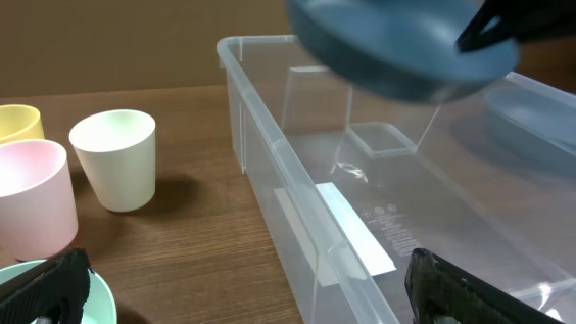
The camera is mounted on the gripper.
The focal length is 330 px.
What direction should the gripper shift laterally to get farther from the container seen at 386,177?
left
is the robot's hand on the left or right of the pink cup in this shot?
right
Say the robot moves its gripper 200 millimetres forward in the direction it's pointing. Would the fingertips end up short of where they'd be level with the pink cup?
no
